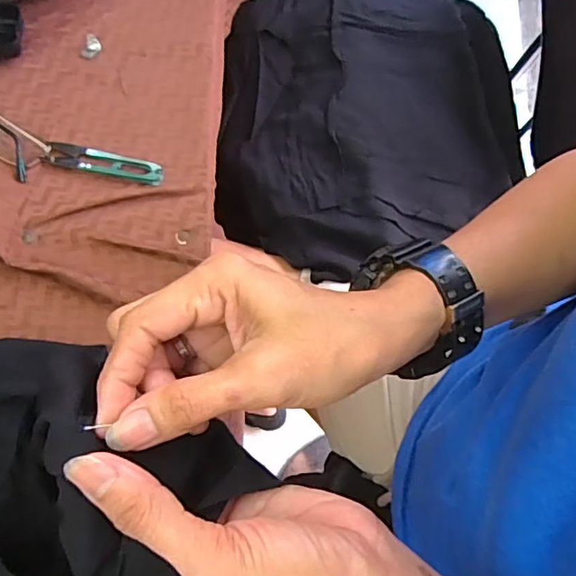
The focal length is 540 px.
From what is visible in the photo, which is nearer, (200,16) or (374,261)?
(374,261)

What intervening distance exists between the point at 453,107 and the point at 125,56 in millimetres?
352

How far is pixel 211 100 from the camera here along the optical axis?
0.50 m

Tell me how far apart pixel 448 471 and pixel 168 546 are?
0.25 metres

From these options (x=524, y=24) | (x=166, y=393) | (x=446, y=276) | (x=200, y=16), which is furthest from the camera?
(x=524, y=24)

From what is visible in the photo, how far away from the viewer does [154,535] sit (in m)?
0.19

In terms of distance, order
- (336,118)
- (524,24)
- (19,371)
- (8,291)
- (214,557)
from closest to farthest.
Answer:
(214,557), (19,371), (8,291), (336,118), (524,24)

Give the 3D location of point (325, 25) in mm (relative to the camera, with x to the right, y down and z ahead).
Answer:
(44, -310, 653)

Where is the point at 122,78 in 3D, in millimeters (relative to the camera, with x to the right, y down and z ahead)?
(-152, -192, 501)

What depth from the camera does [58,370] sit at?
242 millimetres

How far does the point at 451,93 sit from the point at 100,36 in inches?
14.89

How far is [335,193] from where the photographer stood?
1.830 ft

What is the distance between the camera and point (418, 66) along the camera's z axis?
0.64m

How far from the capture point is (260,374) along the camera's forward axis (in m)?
0.21

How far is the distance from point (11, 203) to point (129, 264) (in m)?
0.11

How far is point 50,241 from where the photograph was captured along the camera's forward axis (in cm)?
42.9

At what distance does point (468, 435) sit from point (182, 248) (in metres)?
0.25

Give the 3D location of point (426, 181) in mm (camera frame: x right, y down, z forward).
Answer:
(143, -110, 571)

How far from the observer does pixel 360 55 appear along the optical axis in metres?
0.64

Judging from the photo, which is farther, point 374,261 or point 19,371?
point 19,371

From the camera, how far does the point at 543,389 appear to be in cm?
27.4

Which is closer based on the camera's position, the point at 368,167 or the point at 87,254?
the point at 87,254

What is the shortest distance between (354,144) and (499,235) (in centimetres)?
31.2
